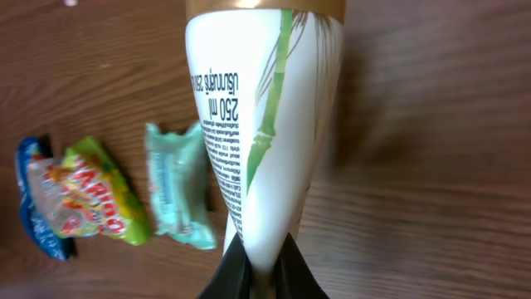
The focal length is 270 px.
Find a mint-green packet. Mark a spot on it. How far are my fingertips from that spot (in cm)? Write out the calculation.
Where the fingertips would meet: at (262, 247), depth ~ 9.5 cm
Mint-green packet: at (176, 152), depth ~ 23.9 cm
Forward = object depth - fingertip depth = 23.9 - 9.5 = 14.4 cm
Right of the fingertips ~ -7.7 cm
Down from the fingertips ~ -3.1 cm
Total distance = sqrt(forward**2 + right**2 + down**2) = sqrt(14.4**2 + (-7.7)**2 + (-3.1)**2) = 16.6 cm
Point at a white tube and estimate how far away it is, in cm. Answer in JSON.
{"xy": [264, 52], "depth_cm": 6.4}
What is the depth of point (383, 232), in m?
0.219
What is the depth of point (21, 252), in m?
0.479
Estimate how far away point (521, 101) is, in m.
0.170
